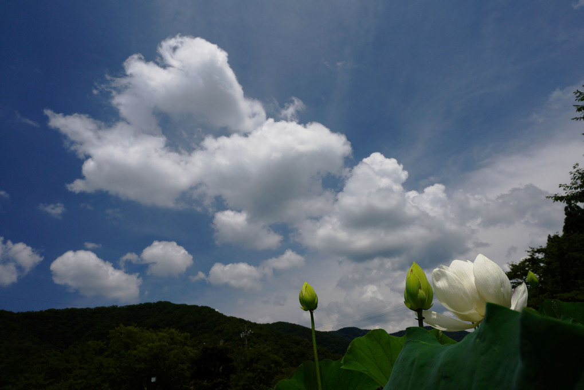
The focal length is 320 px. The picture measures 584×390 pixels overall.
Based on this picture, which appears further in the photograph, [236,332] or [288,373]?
[236,332]

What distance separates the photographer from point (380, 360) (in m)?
1.09

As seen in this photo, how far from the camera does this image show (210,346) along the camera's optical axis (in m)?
25.4

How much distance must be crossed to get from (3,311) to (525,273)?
51.0 m

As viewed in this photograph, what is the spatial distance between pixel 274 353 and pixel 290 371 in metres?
6.84

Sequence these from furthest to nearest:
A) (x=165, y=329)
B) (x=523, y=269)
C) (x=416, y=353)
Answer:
(x=165, y=329)
(x=523, y=269)
(x=416, y=353)

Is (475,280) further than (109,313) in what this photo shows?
No

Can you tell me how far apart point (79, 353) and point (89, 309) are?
23776 mm

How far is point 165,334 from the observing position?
26.7 m

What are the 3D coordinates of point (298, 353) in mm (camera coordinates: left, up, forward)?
(-625, -15716, 32156)

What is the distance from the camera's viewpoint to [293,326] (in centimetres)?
6322

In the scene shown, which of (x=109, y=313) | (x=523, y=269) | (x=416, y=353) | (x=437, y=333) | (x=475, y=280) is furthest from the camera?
(x=109, y=313)

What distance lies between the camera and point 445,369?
0.39 metres

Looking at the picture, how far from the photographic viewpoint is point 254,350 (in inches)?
963

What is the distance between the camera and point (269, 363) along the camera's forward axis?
2356cm

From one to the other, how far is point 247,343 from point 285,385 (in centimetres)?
3128

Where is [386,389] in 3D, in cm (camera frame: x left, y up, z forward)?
(-17, -35, 59)

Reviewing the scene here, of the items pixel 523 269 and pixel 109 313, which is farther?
pixel 109 313

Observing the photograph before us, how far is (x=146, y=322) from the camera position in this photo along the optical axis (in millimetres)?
45875

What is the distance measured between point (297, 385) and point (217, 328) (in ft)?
142

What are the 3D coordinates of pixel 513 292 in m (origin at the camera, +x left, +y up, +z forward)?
(-0.53, -0.23, 0.78)

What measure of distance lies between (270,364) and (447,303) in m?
25.8

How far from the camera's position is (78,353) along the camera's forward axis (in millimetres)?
24422
